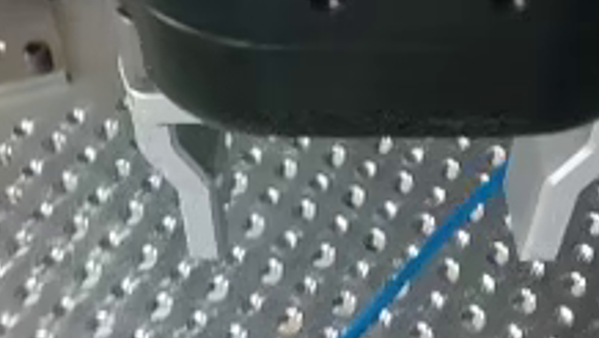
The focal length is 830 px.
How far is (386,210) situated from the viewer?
1.023 feet

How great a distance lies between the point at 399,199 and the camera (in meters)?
0.31

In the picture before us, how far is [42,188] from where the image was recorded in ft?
1.02

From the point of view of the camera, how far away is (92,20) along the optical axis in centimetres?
36.1

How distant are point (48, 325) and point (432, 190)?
147 mm

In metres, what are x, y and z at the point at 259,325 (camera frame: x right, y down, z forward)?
(-0.014, 0.053, 0.281)

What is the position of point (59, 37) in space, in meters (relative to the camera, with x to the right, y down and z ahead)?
(-0.100, -0.055, 0.353)

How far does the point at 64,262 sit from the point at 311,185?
3.70 inches

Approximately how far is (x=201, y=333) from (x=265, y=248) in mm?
39

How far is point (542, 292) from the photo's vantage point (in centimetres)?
29.2

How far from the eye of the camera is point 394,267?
0.30m

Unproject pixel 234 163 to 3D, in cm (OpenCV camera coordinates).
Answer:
(-2.5, -0.2, 32.1)

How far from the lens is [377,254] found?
0.982 feet

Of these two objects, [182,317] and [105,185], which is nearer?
[182,317]

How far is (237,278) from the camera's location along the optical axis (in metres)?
0.29

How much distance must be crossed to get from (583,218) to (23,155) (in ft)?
0.70

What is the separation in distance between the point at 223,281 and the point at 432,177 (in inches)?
3.56

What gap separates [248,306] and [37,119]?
0.384ft

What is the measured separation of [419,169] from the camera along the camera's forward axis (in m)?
0.32
